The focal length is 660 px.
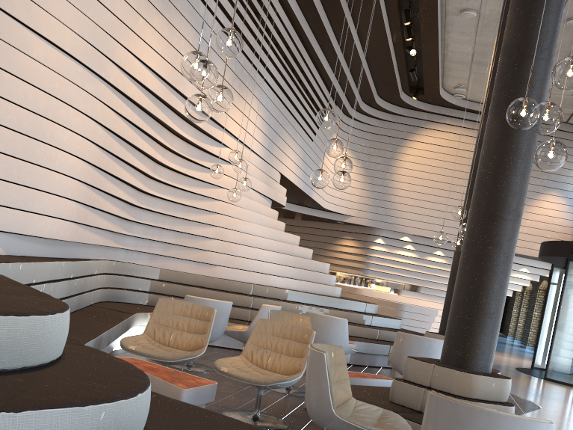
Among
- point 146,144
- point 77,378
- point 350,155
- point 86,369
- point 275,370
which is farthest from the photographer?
point 350,155

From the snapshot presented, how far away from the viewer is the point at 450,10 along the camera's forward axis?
1203 cm

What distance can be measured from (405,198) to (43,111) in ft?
42.7

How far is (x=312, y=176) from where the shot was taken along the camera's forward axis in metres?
5.71

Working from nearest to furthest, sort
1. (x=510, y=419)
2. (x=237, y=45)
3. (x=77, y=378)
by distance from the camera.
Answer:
(x=77, y=378)
(x=510, y=419)
(x=237, y=45)

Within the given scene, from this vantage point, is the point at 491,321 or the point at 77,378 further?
the point at 491,321

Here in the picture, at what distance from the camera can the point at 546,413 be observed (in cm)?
821

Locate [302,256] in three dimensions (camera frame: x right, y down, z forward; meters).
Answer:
(0.26, 0.69, 10.87)

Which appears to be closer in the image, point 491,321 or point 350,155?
point 491,321

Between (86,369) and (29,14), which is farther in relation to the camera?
(29,14)

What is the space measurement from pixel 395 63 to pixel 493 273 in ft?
33.8

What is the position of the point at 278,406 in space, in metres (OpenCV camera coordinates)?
(-0.07, 1.67, 5.62)

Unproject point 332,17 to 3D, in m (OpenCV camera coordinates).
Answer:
(0.79, -3.34, 11.82)

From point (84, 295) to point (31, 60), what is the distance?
2.88 metres

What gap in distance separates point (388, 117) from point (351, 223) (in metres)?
2.82

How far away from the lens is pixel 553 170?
3.56 m

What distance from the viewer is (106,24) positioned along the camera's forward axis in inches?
227

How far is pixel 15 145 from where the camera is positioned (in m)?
4.77

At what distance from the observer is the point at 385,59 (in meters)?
13.9

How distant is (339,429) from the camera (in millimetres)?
3664

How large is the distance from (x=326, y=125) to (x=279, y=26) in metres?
5.68

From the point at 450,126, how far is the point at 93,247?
11967mm

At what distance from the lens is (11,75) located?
4.65 metres
